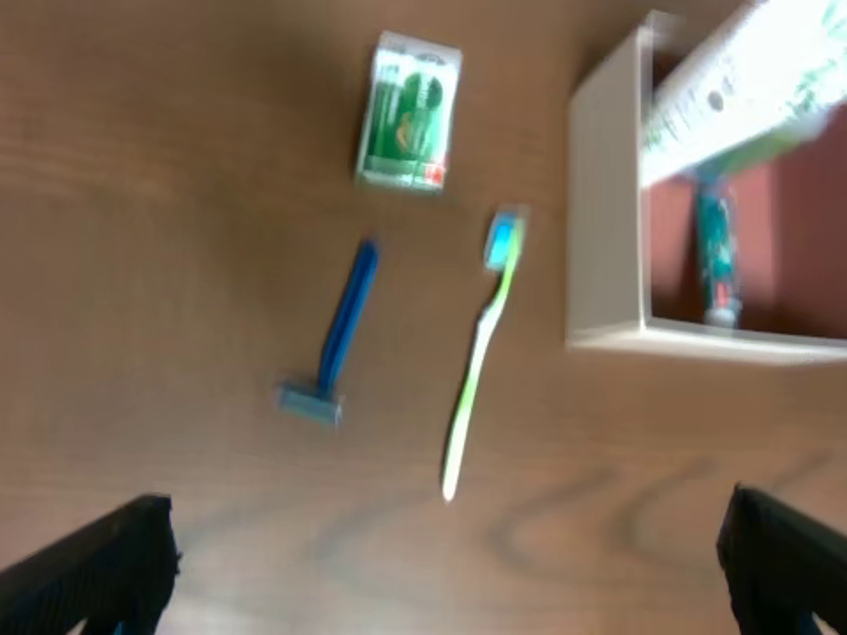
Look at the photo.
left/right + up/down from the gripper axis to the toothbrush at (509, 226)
Move the gripper 5.0 cm to the right and 4.7 cm down.
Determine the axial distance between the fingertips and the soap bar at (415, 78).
The soap bar at (415, 78): 33.4 cm.
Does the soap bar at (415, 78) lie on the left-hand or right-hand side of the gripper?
The soap bar at (415, 78)? left.
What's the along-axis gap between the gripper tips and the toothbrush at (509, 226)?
Around 31.9 cm forward.
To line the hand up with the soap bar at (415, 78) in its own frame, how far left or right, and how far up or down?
The in-plane displacement from the gripper axis to the soap bar at (415, 78) amounts to 1.4 cm to the left and 4.9 cm up.
